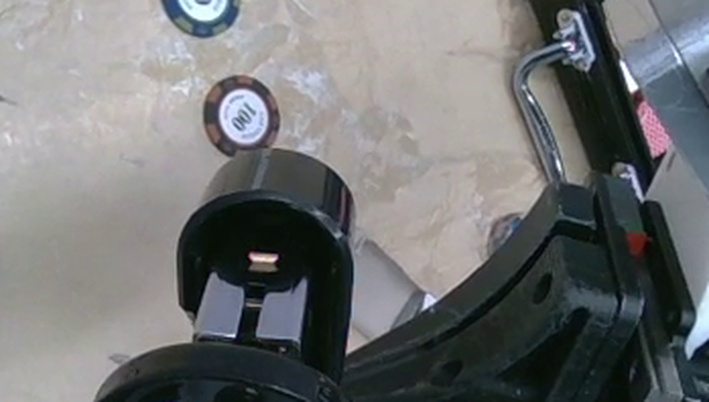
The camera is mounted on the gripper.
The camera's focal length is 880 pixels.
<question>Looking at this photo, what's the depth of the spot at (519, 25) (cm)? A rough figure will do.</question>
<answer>53 cm</answer>
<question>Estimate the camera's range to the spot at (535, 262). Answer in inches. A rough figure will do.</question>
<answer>8 in</answer>
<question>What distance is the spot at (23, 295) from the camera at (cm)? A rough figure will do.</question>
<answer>36 cm</answer>
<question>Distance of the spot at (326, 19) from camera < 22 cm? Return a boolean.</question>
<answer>False</answer>
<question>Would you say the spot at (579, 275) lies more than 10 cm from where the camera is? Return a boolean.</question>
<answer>True</answer>
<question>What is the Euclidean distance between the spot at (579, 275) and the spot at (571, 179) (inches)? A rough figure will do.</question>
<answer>15 in</answer>
